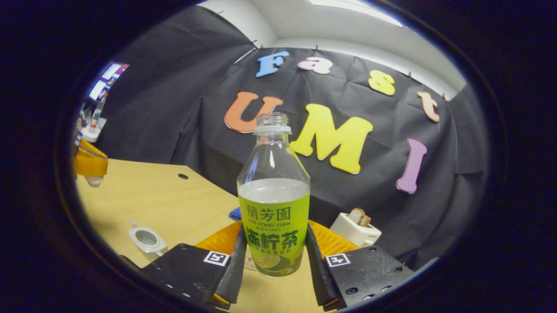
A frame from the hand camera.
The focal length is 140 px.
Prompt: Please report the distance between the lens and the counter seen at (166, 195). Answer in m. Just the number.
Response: 0.36

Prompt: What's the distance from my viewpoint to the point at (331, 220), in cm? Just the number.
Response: 54

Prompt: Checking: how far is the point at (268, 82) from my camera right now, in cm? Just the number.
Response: 81

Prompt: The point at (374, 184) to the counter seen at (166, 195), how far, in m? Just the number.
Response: 0.83

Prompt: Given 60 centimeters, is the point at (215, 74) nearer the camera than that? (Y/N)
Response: N.

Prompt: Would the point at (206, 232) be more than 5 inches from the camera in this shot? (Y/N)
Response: Y.

